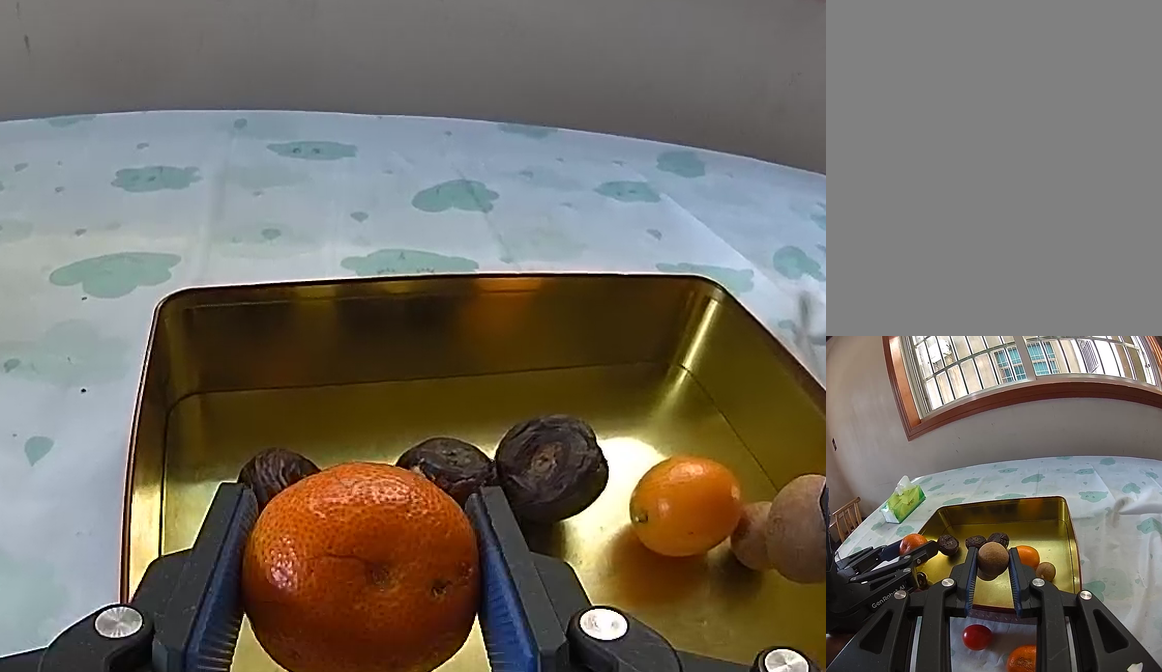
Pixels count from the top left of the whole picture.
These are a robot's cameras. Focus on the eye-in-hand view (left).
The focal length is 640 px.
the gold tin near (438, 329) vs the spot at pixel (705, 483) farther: the gold tin near (438, 329)
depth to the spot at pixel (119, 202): 36.9 centimetres
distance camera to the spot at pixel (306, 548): 9.4 centimetres
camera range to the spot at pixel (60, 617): 15.4 centimetres
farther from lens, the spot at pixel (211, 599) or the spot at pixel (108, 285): the spot at pixel (108, 285)
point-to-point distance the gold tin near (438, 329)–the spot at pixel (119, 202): 24.5 centimetres
